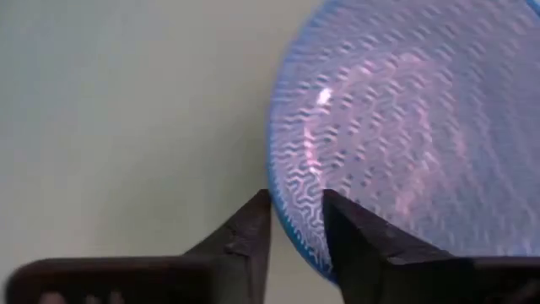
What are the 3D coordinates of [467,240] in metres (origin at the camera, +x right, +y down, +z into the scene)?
(0.088, 0.038, 0.122)

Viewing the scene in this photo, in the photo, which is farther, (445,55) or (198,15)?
(198,15)

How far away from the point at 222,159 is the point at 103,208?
6.4cm

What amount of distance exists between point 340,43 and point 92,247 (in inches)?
5.98

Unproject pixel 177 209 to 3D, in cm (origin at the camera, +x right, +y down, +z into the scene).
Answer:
(-5.0, 2.9, 14.3)

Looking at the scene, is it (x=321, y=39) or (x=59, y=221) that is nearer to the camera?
(x=321, y=39)

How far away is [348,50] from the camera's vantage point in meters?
0.11

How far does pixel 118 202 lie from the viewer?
13.8 centimetres

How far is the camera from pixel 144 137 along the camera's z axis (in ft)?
0.46

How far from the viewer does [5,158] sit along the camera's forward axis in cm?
12.8

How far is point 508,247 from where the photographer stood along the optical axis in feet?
0.39

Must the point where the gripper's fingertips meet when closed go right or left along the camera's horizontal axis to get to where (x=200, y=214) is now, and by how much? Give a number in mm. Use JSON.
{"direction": "left", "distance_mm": 49}

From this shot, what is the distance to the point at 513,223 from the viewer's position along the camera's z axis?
12.1 cm

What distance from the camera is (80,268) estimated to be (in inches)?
1.37

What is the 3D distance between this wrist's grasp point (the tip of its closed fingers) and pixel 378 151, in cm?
4.6

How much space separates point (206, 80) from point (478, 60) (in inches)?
5.07

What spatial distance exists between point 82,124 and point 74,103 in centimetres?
1.1

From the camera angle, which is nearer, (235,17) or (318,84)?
(318,84)

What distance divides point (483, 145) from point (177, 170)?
0.489ft

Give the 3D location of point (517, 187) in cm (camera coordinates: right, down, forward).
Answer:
(11.1, 1.4, 12.2)

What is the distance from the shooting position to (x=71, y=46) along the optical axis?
5.24 inches

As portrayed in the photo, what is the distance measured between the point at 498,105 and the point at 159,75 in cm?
16.3

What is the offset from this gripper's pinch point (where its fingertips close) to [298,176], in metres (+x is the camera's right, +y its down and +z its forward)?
(0.000, -0.011, 0.002)

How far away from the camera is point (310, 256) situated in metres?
0.10

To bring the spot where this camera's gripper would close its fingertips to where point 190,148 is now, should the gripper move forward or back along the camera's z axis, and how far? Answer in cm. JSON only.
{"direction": "forward", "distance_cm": 3.4}
